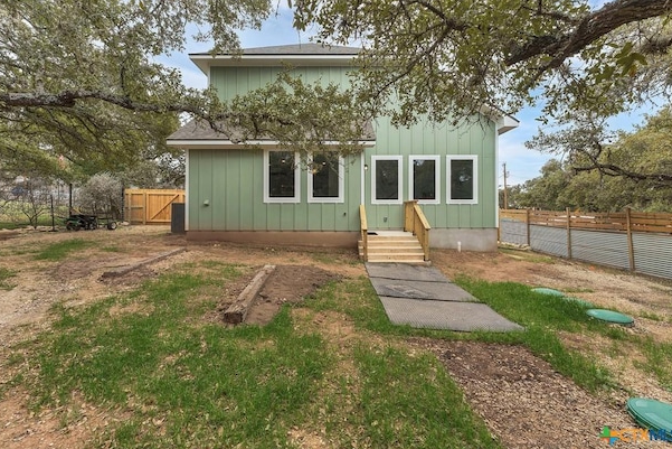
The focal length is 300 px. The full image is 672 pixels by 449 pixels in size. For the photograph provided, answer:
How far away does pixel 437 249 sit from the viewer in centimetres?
1012

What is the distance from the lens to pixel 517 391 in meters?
2.84

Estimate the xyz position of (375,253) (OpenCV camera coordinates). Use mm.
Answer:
(1113, 824, 8636)

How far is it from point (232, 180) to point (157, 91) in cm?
426

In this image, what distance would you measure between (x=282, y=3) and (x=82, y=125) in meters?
8.56

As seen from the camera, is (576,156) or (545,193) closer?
(576,156)

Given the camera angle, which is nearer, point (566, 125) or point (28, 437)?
point (28, 437)

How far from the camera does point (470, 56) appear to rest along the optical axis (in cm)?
345

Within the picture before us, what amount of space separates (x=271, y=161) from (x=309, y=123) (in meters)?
4.36

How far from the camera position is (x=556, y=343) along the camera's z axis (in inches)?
146

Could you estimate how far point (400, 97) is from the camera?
4.93 meters

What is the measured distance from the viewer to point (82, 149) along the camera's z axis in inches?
368

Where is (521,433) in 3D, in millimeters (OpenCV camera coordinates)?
(1401, 1577, 2315)

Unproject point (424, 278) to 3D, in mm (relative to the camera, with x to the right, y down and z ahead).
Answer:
(2023, 1227, 6975)

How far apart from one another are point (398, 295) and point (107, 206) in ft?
59.5

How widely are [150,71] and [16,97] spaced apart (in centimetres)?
206

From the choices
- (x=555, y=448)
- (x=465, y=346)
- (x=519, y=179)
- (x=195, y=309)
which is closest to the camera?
(x=555, y=448)

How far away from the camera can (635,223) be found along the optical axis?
8669 millimetres

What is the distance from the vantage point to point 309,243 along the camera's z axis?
32.6 feet

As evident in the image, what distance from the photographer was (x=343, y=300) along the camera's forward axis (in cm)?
504

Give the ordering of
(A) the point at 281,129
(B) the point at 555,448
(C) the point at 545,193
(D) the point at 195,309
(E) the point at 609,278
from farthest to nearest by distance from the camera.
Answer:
(C) the point at 545,193, (E) the point at 609,278, (A) the point at 281,129, (D) the point at 195,309, (B) the point at 555,448

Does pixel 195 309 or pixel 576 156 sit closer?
pixel 195 309

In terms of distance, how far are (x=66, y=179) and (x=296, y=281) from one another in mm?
13768
